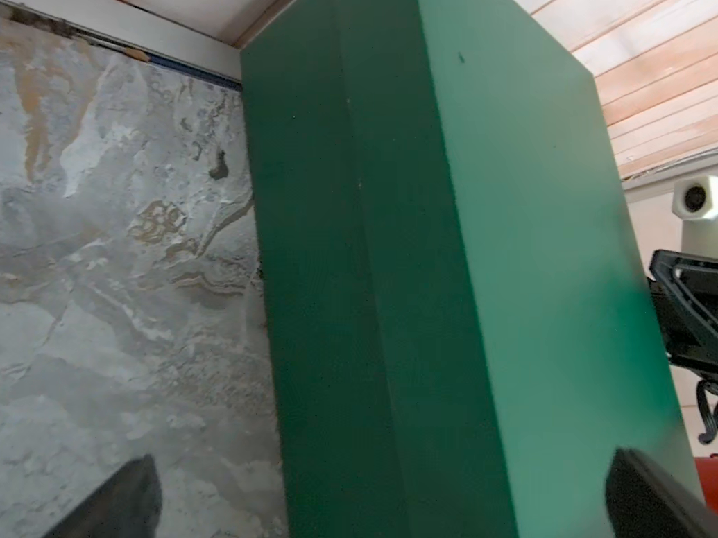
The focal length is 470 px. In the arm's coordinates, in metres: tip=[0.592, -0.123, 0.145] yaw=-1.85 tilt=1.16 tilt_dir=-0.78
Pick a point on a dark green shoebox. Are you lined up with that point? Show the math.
Dark green shoebox: pixel (450, 286)
Spot straight below the gripper: (132, 467)
Offset right in the image ~ 0.045 m
Offset up in the image ~ 0.049 m
Image right, in the arm's axes = (cos(yaw), sin(yaw)) = (cos(-1.85), sin(-1.85)) = (-0.276, -0.961)
Image up, in the arm's axes = (-sin(yaw), cos(yaw)) = (0.961, -0.276)
Move = offset right * image right + offset up * image up = 0.045 * (-0.276, -0.961) + 0.049 * (0.961, -0.276) = (0.035, -0.057) m
Goal = tip + move = (0.592, -0.123) + (0.035, -0.057) = (0.627, -0.180) m
Length of the move = sqrt(0.035**2 + (-0.057)**2) = 0.067 m
Lined up (within 0.02 m)? 0.067 >= 0.02, so no
